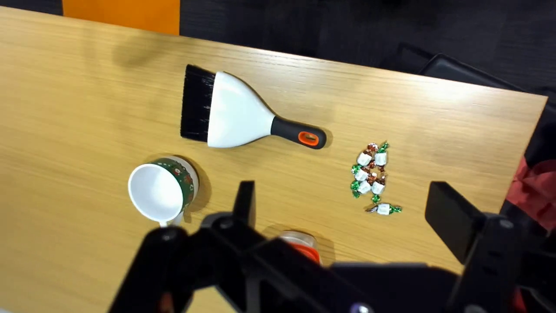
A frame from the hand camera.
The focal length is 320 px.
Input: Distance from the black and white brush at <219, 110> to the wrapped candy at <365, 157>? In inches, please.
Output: 11.3 in
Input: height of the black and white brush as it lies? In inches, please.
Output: 1.4 in
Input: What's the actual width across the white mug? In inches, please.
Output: 5.0 in
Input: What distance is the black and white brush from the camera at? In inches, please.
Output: 24.2 in
